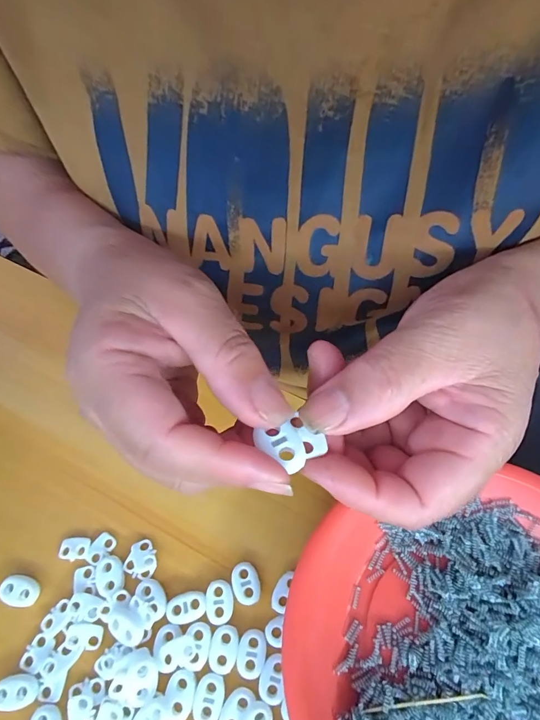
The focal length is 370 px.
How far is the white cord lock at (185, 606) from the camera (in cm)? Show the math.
Endpoints: (166, 608), (205, 608)
True size ≈ 2.2 cm
Size in pixels = 205 - 166 = 39 px
Distance from the camera = focal length · true size / size in pixels = 370 · 2.2 / 39 = 20.9 cm
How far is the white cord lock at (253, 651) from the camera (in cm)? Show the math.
Endpoints: (255, 629), (248, 680)
True size ≈ 2.8 cm
Size in pixels = √((255 - 248)² + (680 - 629)²) = 51 px
Distance from the camera = focal length · true size / size in pixels = 370 · 2.8 / 51 = 20.3 cm
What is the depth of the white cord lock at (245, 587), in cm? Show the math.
Endpoints: (240, 563), (251, 605)
True size ≈ 2.5 cm
Size in pixels = √((251 - 240)² + (605 - 563)²) = 43 px
Distance from the camera = focal length · true size / size in pixels = 370 · 2.5 / 43 = 21.5 cm
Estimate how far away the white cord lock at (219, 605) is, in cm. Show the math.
Endpoints: (219, 579), (219, 625)
True size ≈ 2.6 cm
Size in pixels = 625 - 579 = 46 px
Distance from the camera = focal length · true size / size in pixels = 370 · 2.6 / 46 = 20.9 cm
